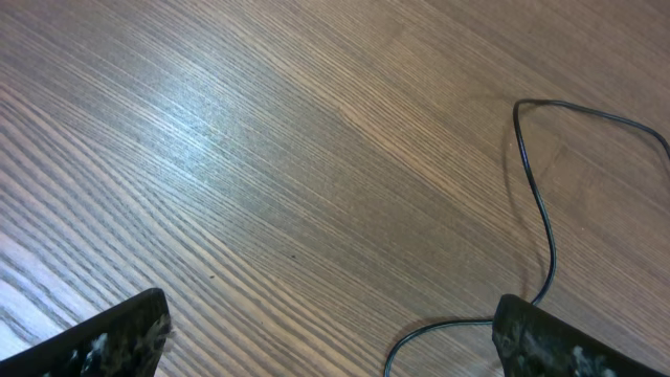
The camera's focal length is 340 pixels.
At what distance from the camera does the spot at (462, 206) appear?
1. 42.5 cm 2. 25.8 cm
2
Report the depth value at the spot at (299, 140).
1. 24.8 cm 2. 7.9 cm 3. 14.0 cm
1
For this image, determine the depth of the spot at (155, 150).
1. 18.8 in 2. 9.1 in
2
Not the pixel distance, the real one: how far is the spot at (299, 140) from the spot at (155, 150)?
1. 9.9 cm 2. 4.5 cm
1
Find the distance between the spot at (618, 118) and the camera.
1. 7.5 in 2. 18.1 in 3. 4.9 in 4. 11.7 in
4
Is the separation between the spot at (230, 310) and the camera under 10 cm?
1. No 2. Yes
1
